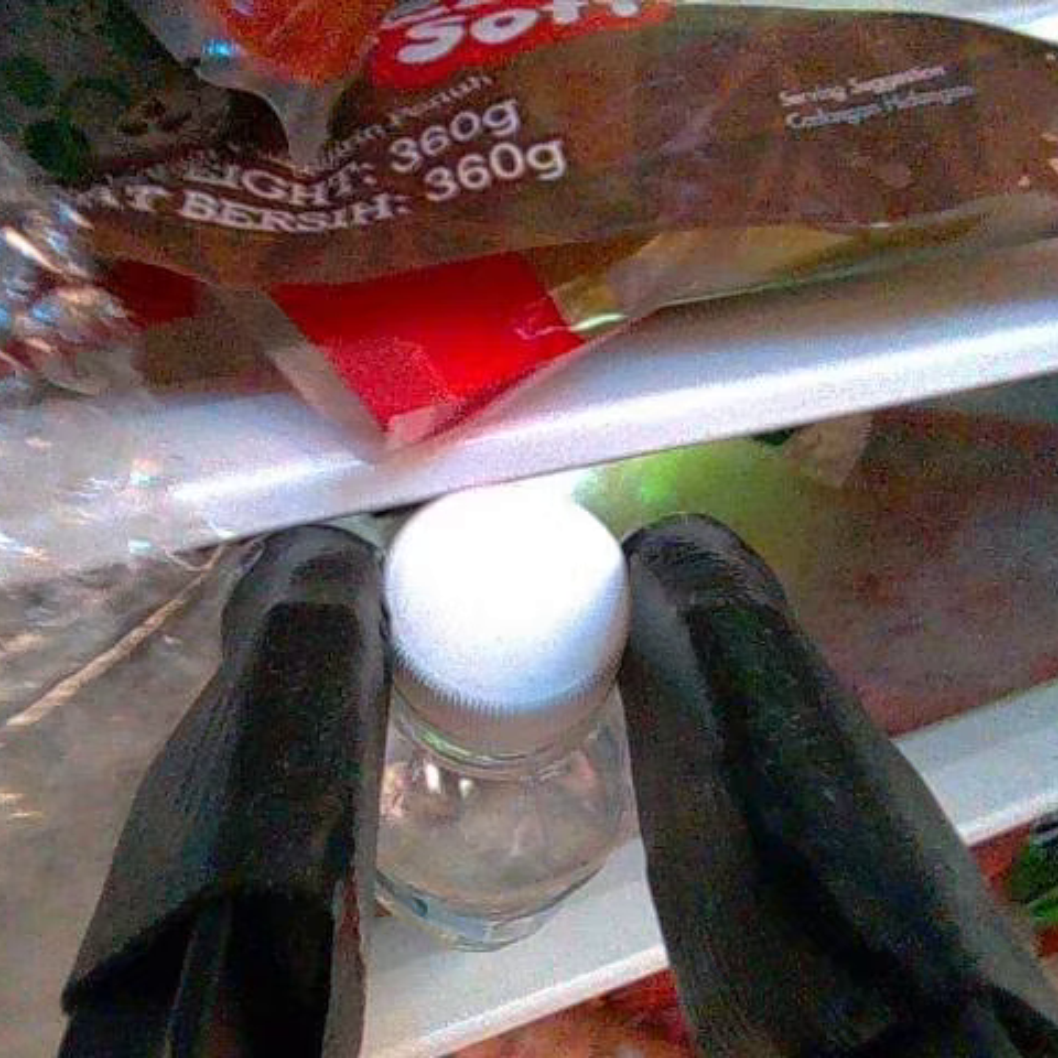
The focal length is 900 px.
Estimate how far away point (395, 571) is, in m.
0.100
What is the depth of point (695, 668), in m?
0.074
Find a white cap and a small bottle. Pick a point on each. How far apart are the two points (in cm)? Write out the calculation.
White cap: at (505, 578), depth ≈ 9.7 cm
Small bottle: at (497, 854), depth ≈ 12.6 cm
Offset in the image plane ≈ 4.1 cm
Depth offset = 12.6 - 9.7 = 2.9 cm
Distance = √(offset in the image plane² + depth offset²) = √(4.1² + 2.9²) = 5.0 cm
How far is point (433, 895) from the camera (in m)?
0.137
